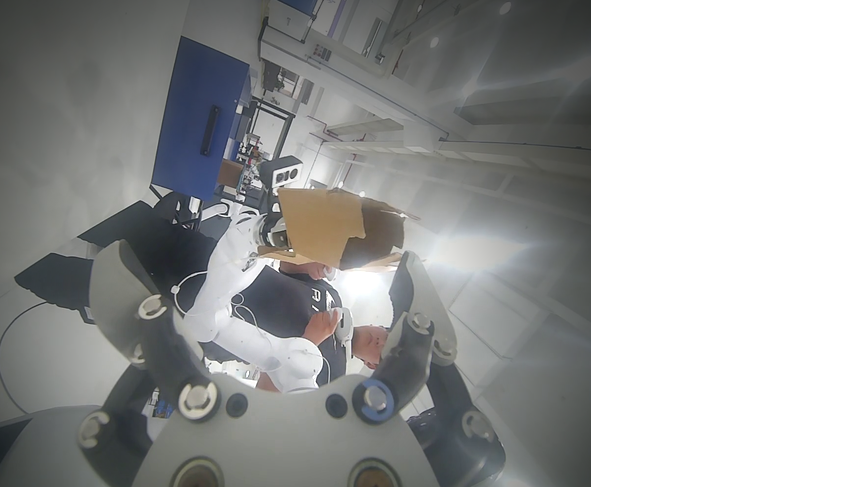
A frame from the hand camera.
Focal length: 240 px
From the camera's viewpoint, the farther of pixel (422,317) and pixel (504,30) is pixel (504,30).
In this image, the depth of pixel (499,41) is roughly 3.63 m.
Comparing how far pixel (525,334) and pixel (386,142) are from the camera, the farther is pixel (386,142).
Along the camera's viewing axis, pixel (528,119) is 3.76 m out.
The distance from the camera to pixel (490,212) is 4.17 m.
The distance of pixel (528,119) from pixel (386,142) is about 3.11 m.
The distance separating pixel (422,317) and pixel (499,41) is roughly 6.05 m.
